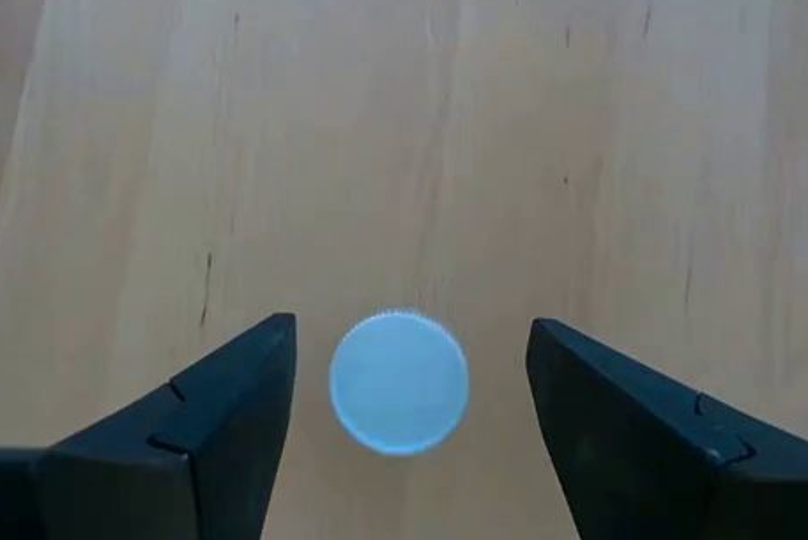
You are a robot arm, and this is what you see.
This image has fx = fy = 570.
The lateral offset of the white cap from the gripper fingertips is 3 millimeters left.
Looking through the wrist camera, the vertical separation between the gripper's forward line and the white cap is 3 millimeters down.
